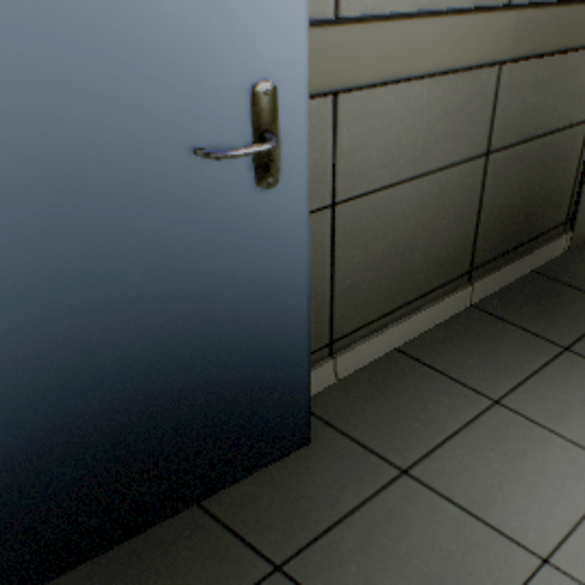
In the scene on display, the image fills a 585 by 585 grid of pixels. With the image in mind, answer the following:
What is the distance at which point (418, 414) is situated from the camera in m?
2.27

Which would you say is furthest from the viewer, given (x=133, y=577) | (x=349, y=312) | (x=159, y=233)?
(x=349, y=312)

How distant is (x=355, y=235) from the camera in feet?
7.47

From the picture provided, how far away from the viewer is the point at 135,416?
1682 millimetres

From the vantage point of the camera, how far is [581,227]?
3424 millimetres

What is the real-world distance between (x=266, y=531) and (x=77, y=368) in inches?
26.5

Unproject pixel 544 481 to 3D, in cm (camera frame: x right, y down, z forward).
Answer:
(77, 58, 196)

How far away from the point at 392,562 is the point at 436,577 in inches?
4.8

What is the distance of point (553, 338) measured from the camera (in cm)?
268

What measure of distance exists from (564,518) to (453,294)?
1.17 m

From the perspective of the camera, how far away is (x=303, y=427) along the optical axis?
206 cm

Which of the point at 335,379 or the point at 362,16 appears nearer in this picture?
the point at 362,16

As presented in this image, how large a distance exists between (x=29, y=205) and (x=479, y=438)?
145cm

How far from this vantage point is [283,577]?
1713 millimetres

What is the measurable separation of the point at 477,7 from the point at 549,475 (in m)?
1.47

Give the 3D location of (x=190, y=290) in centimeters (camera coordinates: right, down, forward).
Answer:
(-21, 1, 164)

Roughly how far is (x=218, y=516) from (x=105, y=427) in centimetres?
46

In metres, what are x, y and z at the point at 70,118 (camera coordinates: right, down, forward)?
(-0.36, -0.29, 1.36)

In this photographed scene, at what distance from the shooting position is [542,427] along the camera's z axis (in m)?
2.19

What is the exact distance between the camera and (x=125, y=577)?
5.73 ft

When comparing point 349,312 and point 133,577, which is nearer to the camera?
point 133,577

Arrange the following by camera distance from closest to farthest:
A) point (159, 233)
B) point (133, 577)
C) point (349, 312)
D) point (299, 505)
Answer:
point (159, 233) → point (133, 577) → point (299, 505) → point (349, 312)
